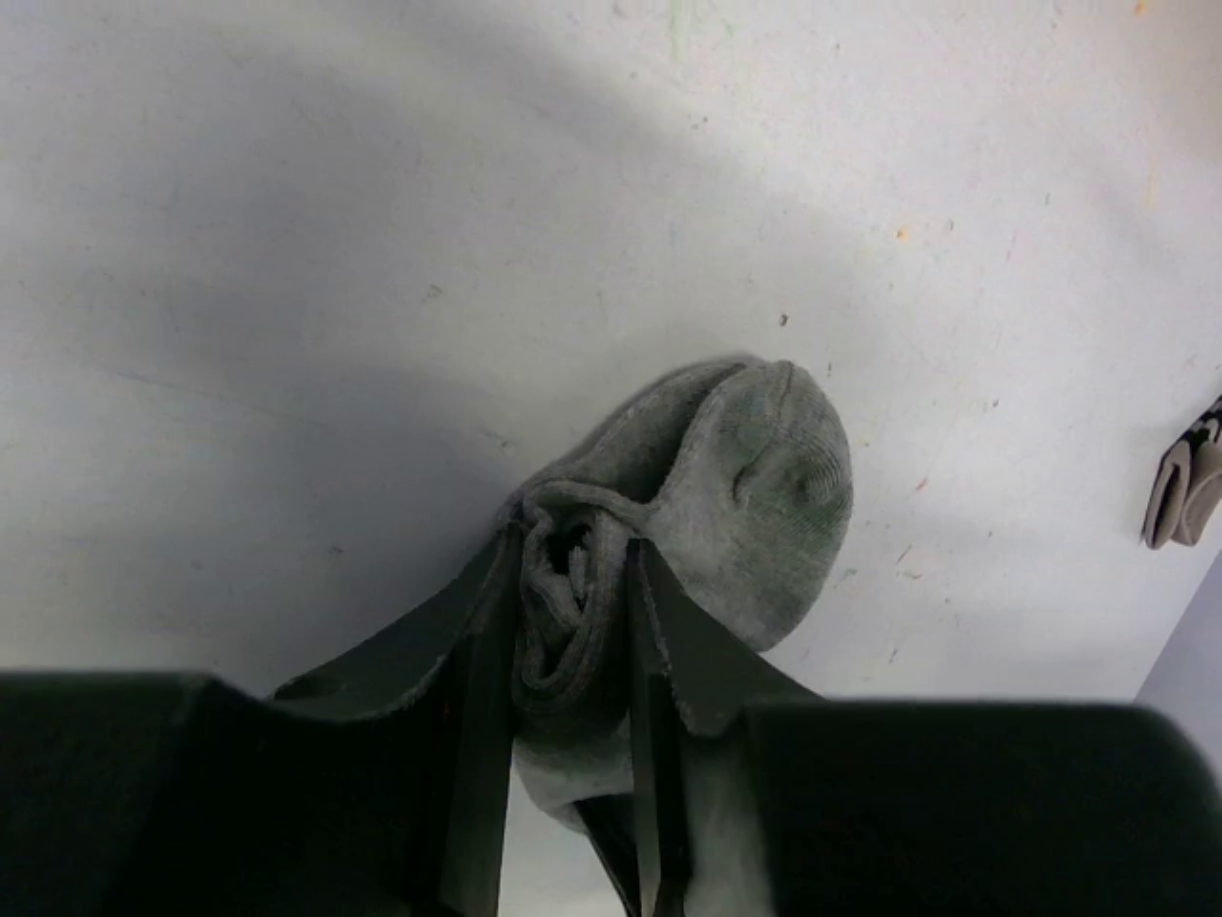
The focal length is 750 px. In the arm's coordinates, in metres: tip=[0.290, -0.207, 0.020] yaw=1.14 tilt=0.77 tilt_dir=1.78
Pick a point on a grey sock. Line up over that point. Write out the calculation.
Grey sock: at (722, 467)
Spot straight below the gripper: (578, 552)
Error right in the image ≈ 0.037 m
Error up in the image ≈ 0.009 m
Image right, in the arm's axes = (cos(yaw), sin(yaw)) = (cos(1.14), sin(1.14)) = (0.418, 0.909)
Image up, in the arm's axes = (-sin(yaw), cos(yaw)) = (-0.909, 0.418)
Move = error right × image right + error up × image up = 0.037 × (0.418, 0.909) + 0.009 × (-0.909, 0.418) = (0.007, 0.037) m
Goal = tip + move = (0.290, -0.207) + (0.007, 0.037) = (0.297, -0.170) m
Distance to move = √(0.007² + 0.037²) = 0.038 m
Lined up to begin with (within 0.02 m)? 0.038 ≥ 0.02, so no
